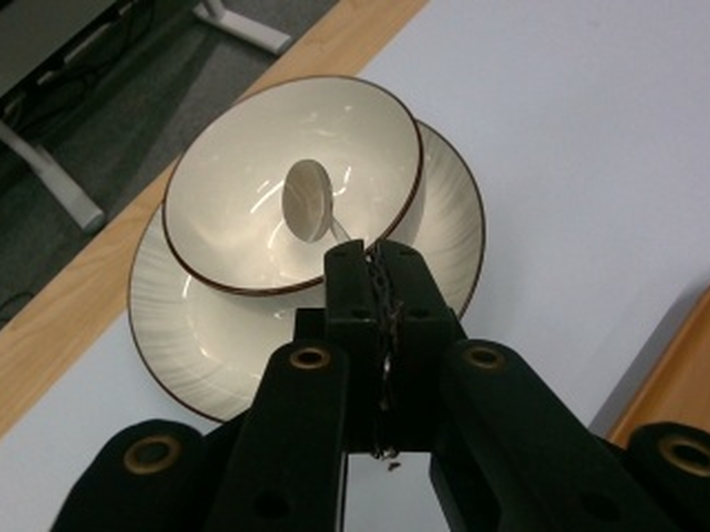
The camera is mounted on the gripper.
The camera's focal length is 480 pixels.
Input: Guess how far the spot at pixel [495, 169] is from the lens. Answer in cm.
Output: 26.2 cm
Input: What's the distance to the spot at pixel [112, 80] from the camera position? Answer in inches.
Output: 64.0 in
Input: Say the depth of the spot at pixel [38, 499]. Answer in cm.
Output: 23.1 cm
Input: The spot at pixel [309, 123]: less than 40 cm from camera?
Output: Yes
